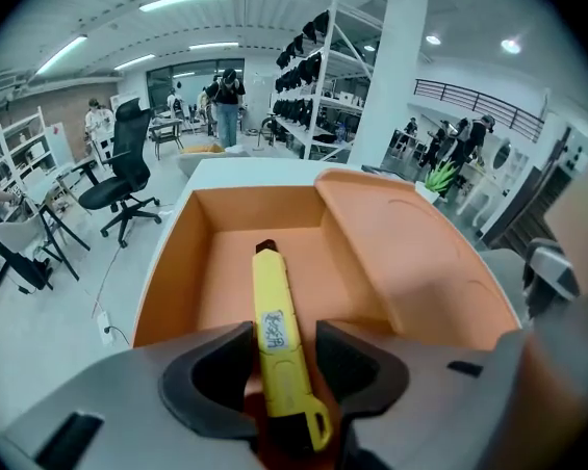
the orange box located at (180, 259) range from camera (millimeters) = 100
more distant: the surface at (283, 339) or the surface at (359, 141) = surface at (359, 141)
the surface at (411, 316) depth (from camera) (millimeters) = 63
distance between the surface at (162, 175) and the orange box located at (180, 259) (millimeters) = 2830
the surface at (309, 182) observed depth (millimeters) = 319
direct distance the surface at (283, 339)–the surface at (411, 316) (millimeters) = 73
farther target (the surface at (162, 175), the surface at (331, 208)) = surface at (162, 175)
